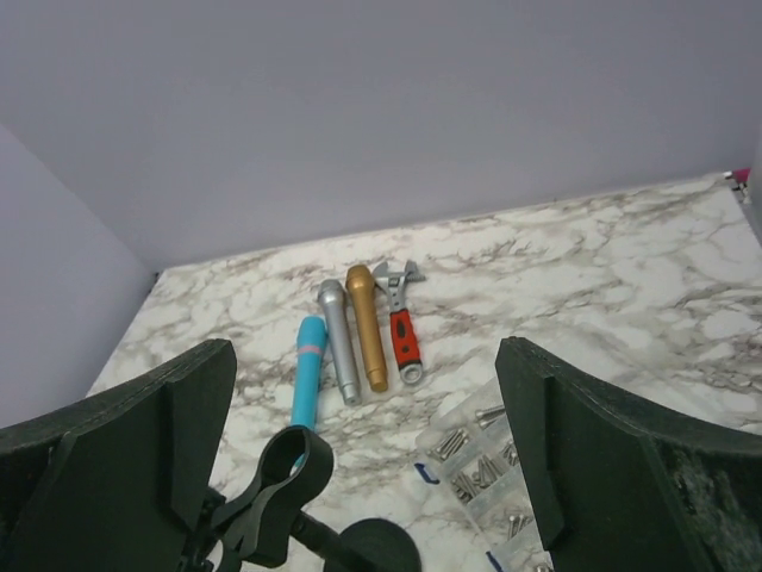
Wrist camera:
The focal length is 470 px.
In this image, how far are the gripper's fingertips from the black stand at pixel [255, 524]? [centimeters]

24.7 cm.

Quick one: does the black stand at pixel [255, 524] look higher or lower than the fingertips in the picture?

Lower.

